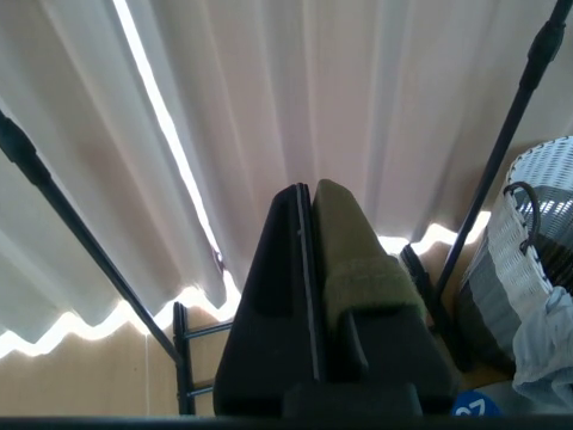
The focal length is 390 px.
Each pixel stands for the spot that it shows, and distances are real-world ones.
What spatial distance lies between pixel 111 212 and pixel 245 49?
0.465 meters

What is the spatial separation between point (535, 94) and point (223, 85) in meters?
0.704

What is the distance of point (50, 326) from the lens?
119.7 cm

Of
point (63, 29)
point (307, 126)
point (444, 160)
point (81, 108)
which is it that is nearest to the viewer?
point (63, 29)

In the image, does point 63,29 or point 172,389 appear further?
point 172,389

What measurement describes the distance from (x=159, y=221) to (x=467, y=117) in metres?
0.772

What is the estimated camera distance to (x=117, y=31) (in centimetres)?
55.9

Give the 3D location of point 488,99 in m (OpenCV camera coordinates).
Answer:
(0.455, -0.261, 0.893)

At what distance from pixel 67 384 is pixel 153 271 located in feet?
1.381

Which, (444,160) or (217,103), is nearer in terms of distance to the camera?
(217,103)

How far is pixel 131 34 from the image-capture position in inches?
22.52

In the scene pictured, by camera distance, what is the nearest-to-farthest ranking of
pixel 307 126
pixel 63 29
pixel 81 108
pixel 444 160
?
pixel 63 29 < pixel 81 108 < pixel 307 126 < pixel 444 160

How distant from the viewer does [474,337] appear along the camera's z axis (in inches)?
40.23

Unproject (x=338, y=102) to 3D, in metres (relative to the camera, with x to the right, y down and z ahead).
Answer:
(0.103, -0.229, 0.798)

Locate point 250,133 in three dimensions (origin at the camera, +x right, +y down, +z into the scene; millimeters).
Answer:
(-76, -169, 809)

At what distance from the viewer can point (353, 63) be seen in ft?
2.371

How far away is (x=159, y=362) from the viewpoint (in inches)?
44.44

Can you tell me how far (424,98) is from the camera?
0.852 meters

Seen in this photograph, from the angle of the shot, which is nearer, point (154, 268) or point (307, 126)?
point (307, 126)

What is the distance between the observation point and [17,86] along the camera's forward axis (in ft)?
1.932

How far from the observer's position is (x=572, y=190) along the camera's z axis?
1.002m

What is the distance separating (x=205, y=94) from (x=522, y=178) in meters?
0.775

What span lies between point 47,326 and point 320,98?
106.1cm
